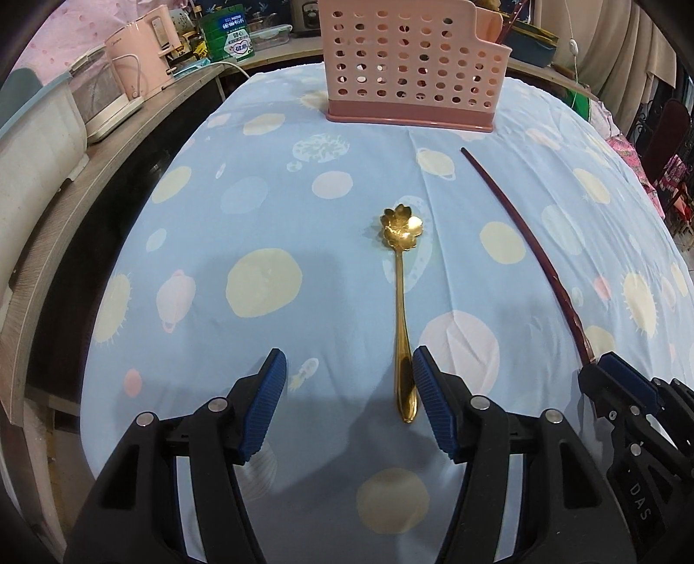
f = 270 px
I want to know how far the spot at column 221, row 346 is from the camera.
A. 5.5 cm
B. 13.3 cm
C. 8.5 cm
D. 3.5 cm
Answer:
B
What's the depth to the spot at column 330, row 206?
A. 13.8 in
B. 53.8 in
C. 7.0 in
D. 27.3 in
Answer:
C
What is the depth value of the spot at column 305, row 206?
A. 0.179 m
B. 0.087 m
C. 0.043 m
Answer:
A
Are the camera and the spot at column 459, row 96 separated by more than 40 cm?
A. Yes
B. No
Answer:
B
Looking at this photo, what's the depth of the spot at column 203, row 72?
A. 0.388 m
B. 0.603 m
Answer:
A
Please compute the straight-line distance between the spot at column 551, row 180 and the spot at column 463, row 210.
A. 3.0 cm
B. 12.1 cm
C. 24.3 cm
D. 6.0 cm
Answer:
B
